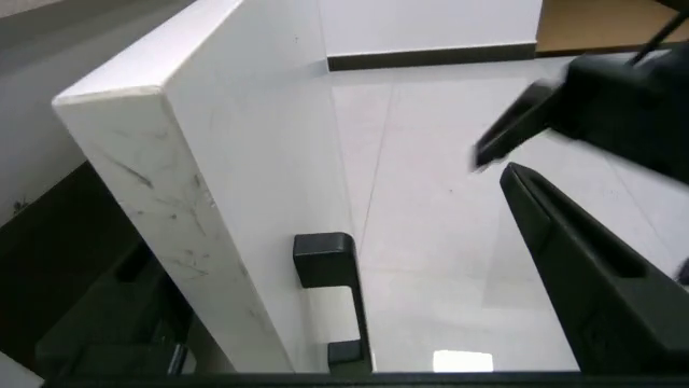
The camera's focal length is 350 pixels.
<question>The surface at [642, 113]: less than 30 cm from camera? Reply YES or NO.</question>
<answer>YES</answer>
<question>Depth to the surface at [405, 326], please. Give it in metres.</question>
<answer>0.764 m</answer>
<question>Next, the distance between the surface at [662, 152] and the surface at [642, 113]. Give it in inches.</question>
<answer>0.8 in</answer>
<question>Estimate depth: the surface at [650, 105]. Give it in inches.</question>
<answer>6.6 in</answer>
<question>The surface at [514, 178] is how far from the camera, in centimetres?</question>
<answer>11.9 cm</answer>
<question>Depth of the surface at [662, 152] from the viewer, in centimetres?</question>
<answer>17.1 cm</answer>
